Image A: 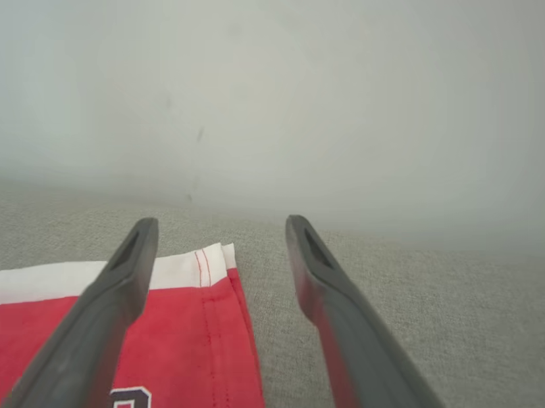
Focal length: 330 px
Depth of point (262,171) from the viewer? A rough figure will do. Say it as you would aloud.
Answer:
thirty-seven centimetres
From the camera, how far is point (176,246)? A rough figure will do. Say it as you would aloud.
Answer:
twenty-two centimetres
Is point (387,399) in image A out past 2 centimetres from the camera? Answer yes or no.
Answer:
yes
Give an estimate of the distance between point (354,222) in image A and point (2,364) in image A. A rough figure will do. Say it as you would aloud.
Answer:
thirty-four centimetres
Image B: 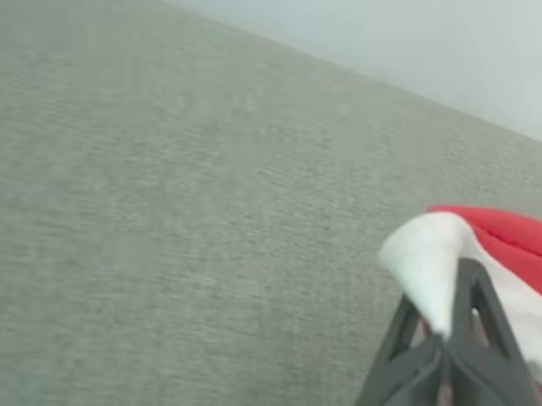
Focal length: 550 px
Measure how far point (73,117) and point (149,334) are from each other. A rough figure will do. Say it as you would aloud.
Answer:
ten centimetres
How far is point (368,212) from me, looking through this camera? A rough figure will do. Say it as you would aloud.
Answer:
twenty-three centimetres
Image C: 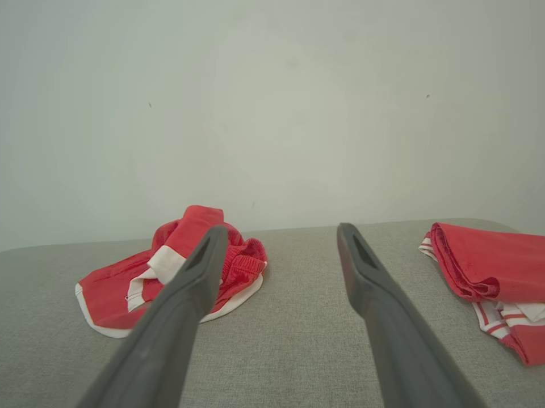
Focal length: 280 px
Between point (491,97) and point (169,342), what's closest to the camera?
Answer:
point (169,342)
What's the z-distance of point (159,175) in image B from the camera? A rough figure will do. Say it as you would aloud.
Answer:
twenty-two centimetres
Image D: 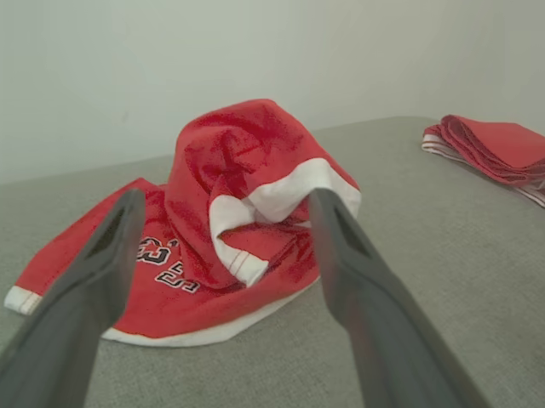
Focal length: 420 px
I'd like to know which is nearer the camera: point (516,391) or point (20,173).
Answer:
point (516,391)
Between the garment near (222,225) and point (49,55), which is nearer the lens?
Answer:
the garment near (222,225)
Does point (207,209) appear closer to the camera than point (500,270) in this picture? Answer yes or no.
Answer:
yes
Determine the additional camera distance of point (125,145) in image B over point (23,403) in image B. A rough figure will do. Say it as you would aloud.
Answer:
eight centimetres
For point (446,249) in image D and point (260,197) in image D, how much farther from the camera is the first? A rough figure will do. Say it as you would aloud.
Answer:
eight centimetres
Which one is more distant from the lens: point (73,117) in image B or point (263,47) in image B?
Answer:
point (263,47) in image B
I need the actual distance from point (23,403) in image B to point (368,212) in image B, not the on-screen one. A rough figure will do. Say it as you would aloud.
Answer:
fourteen centimetres
